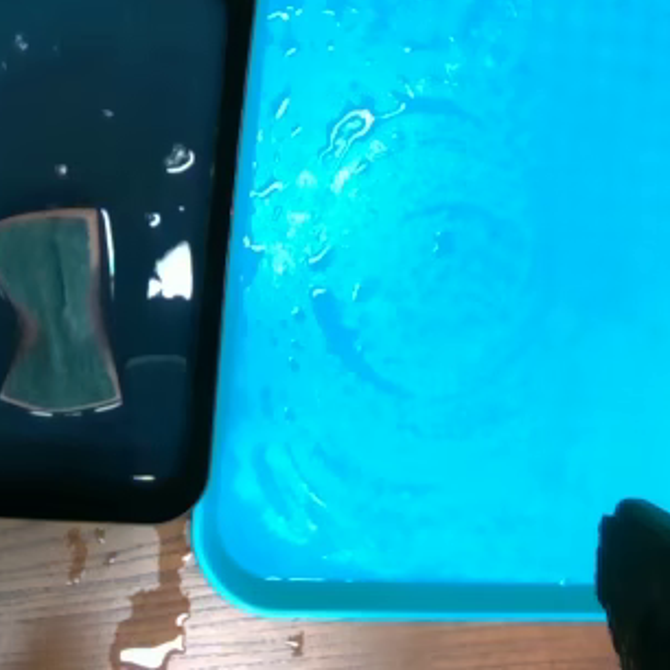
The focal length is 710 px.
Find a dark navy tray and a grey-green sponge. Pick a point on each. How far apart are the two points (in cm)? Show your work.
Dark navy tray: pixel (14, 33), depth ≈ 33.5 cm
Grey-green sponge: pixel (58, 309), depth ≈ 32.3 cm
Gap in the image plane ≈ 13.2 cm
Depth gap = 33.5 - 32.3 = 1.2 cm
Straight-line distance = sqrt(gap in the image plane^2 + depth gap^2) = sqrt(13.2^2 + 1.2^2) = 13.3 cm
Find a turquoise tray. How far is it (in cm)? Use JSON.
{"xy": [498, 230], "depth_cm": 38.6}
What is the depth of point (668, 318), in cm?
40.7
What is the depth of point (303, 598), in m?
0.36
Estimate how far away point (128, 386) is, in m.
0.35
